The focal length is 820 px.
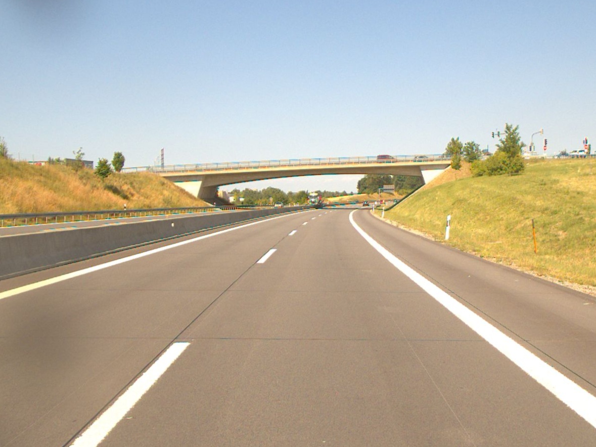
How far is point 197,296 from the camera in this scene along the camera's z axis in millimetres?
13150

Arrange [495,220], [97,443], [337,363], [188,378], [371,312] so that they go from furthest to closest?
[495,220]
[371,312]
[337,363]
[188,378]
[97,443]

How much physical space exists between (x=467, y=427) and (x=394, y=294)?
8107 mm

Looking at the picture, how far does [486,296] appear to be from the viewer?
13410mm

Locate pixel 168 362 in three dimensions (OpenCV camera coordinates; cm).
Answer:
(-123, 125, 786)

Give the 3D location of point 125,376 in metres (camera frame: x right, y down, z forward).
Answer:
(-1.49, 1.26, 7.19)

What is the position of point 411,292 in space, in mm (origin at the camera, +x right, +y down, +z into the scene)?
(1950, 1114, 13941)

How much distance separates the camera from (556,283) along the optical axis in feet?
50.4

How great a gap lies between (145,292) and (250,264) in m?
6.15

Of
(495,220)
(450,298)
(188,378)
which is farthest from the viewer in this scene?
(495,220)

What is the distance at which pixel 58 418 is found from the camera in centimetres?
585

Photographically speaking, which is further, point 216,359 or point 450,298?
point 450,298

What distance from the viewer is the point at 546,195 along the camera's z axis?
5003 centimetres

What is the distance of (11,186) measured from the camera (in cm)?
6887

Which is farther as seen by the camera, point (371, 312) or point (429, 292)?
point (429, 292)

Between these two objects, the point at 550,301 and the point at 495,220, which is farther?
the point at 495,220

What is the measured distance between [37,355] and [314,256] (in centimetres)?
1520

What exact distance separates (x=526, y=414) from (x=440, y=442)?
38.0 inches

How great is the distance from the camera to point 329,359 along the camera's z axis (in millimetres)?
7932

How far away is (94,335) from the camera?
9.34m

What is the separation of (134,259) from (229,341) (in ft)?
42.1

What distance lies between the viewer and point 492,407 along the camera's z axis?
6.08 m

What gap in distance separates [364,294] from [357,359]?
5772 mm
